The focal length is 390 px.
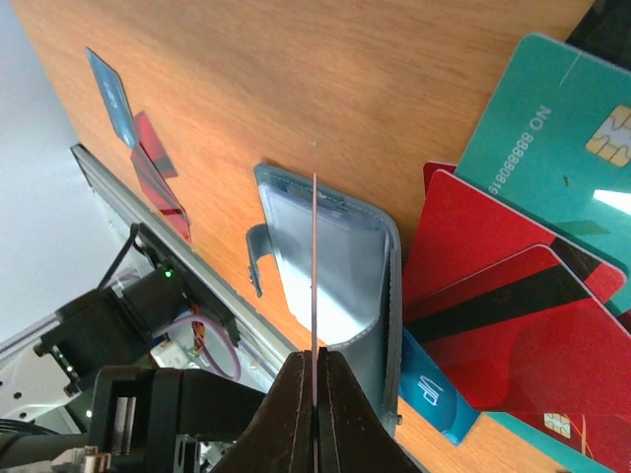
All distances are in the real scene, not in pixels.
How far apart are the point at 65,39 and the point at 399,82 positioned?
0.347 meters

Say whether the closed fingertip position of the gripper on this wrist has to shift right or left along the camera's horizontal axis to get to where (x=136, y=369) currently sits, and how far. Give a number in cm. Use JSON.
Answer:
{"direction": "left", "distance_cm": 6.1}

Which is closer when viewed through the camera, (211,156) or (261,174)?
(261,174)

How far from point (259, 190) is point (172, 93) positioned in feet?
0.286

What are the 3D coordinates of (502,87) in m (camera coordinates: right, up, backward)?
(0.044, 0.034, -0.090)

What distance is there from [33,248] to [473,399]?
70.8cm

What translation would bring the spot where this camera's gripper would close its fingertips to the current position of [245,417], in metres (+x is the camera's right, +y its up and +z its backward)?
(-0.024, -0.030, -0.038)

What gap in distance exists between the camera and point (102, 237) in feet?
2.350

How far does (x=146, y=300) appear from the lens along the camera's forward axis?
41.7 cm

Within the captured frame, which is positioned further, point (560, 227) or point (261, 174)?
point (261, 174)

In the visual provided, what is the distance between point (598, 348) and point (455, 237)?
4.8 cm

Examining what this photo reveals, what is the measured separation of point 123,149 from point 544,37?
0.382 m

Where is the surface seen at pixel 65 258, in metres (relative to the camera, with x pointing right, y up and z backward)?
(-0.440, -0.044, -0.684)

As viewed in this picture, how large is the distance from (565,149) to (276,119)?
113 millimetres

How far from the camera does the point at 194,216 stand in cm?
32.6

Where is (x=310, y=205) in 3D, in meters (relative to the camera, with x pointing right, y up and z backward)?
(-0.001, 0.013, -0.177)

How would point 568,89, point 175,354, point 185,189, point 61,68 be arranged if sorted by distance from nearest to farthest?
1. point 568,89
2. point 185,189
3. point 61,68
4. point 175,354

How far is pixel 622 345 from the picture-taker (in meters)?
0.099

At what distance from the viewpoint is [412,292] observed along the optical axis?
0.155 meters

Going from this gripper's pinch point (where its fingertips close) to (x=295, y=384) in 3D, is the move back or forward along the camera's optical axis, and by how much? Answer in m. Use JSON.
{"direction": "back", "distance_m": 0.021}

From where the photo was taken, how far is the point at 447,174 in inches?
4.47

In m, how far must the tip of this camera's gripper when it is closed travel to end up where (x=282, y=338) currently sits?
0.257

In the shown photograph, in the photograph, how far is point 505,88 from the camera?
0.089 metres

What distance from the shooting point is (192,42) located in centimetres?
18.4

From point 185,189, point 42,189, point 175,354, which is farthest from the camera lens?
point 175,354

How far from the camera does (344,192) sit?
0.160 m

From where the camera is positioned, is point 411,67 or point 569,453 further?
point 569,453
